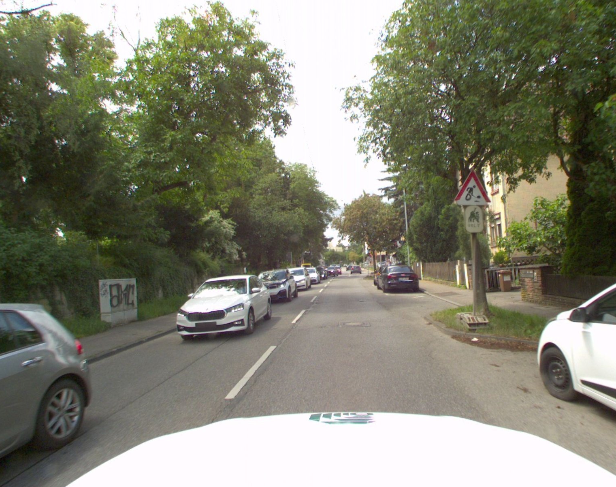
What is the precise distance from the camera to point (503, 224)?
836 inches

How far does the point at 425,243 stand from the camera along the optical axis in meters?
28.7

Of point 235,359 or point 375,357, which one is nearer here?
point 375,357

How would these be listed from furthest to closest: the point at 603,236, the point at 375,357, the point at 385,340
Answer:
the point at 603,236
the point at 385,340
the point at 375,357

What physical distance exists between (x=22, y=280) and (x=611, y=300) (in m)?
13.2

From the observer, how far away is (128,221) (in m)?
13.7

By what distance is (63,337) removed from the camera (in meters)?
4.12

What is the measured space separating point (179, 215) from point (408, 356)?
69.3ft

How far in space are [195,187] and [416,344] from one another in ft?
60.4

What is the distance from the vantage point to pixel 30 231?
43.5ft

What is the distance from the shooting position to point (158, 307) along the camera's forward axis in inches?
622

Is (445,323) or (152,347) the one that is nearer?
(445,323)

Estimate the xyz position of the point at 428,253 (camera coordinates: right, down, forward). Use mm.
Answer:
(8947, 743, 28253)

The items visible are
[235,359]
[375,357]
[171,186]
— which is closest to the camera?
[375,357]

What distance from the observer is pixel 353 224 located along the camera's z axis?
128 ft

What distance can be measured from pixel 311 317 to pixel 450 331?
4761mm

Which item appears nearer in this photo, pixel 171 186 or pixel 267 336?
pixel 267 336

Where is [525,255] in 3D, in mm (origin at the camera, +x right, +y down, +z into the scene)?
(11673, 629, 20110)

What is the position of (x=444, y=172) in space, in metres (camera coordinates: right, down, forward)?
(3.77, -1.90, 10.55)

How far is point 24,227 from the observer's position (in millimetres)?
12680

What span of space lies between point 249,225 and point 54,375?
35.9 meters

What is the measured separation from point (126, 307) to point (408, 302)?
10.0 meters

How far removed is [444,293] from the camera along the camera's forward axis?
58.5 ft
